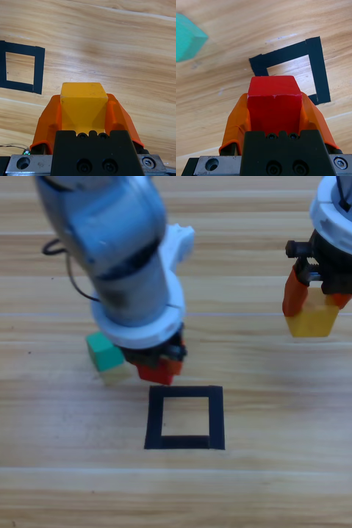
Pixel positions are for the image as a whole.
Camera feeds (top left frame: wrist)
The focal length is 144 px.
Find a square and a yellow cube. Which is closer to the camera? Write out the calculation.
Square: at (20, 66), depth ≈ 30.3 cm
Yellow cube: at (84, 106), depth ≈ 12.7 cm
Comparison: 12.7 < 30.3
Closer to the camera: yellow cube
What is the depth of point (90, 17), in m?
0.255
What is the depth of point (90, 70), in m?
0.293
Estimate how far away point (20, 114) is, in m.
0.350
